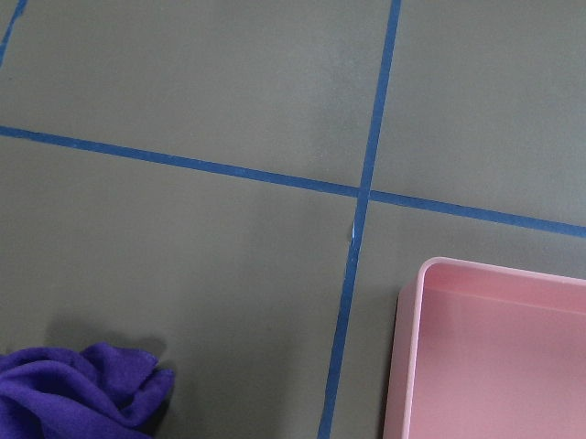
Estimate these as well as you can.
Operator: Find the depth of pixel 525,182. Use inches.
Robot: 15.5 inches
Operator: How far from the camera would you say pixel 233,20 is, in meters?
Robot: 0.446 meters
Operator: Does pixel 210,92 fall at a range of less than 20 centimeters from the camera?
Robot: No
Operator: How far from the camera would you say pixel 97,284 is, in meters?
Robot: 0.386 meters
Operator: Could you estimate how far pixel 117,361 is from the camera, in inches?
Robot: 13.4 inches
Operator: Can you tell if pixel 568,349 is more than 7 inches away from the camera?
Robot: Yes
